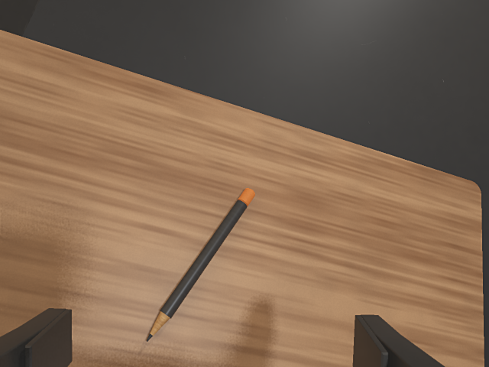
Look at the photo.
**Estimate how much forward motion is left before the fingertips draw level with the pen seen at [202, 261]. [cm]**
9.9

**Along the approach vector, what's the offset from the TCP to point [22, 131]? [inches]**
4.2

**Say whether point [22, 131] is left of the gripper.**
yes

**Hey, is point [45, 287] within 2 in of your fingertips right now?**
no

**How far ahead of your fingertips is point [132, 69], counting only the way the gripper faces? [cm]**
14.2

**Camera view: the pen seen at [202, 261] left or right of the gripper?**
left

